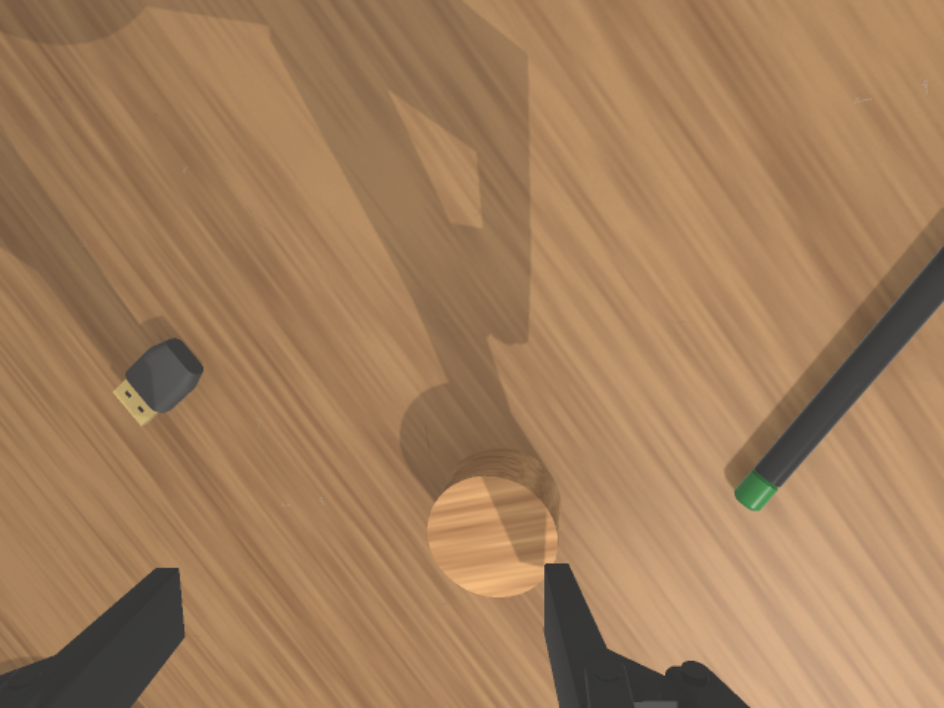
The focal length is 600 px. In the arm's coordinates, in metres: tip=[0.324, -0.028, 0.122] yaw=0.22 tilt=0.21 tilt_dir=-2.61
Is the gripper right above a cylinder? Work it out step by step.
Cylinder: pixel (496, 522)
Spot straight below the gripper: (412, 519)
Offset right in the picture: about 0.029 m
Offset up in the picture: about 0.012 m
Picture right, in the arm's axes = (cos(yaw), sin(yaw)) = (cos(0.22), sin(0.22)) = (0.976, 0.218)
Picture up, in the arm's axes = (-sin(yaw), cos(yaw)) = (-0.218, 0.976)
Move = offset right * picture right + offset up * picture up = 0.029 * (0.976, 0.218) + 0.012 * (-0.218, 0.976) = (0.026, 0.018) m
New position = tip + move = (0.324, -0.028) + (0.026, 0.018) = (0.350, -0.010) m
Length of the move = sqrt(0.026^2 + 0.018^2) = 0.032 m
Lined up (within 0.02 m)? 0.032 >= 0.02, so no
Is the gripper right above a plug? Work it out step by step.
Plug: pixel (160, 379)
Spot straight below the gripper: (412, 519)
Offset right in the picture: about -0.075 m
Offset up in the picture: about 0.043 m
Picture right, in the arm's axes = (cos(yaw), sin(yaw)) = (cos(0.22), sin(0.22)) = (0.976, 0.218)
Picture up, in the arm's axes = (-sin(yaw), cos(yaw)) = (-0.218, 0.976)
Move = offset right * picture right + offset up * picture up = -0.075 * (0.976, 0.218) + 0.043 * (-0.218, 0.976) = (-0.083, 0.026) m
New position = tip + move = (0.324, -0.028) + (-0.083, 0.026) = (0.241, -0.002) m
Length of the move = sqrt((-0.083)^2 + 0.026^2) = 0.087 m
Lined up (within 0.02 m)? 0.087 >= 0.02, so no
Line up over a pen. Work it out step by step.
Pen: pixel (845, 385)
Spot straight below the gripper: (412, 519)
Offset right in the picture: about 0.114 m
Offset up in the picture: about 0.049 m
Picture right, in the arm's axes = (cos(yaw), sin(yaw)) = (cos(0.22), sin(0.22)) = (0.976, 0.218)
Picture up, in the arm's axes = (-sin(yaw), cos(yaw)) = (-0.218, 0.976)
Move = offset right * picture right + offset up * picture up = 0.114 * (0.976, 0.218) + 0.049 * (-0.218, 0.976) = (0.101, 0.073) m
New position = tip + move = (0.324, -0.028) + (0.101, 0.073) = (0.425, 0.045) m
Length of the move = sqrt(0.101^2 + 0.073^2) = 0.125 m
Already lined up (within 0.02 m)? 0.125 >= 0.02, so no
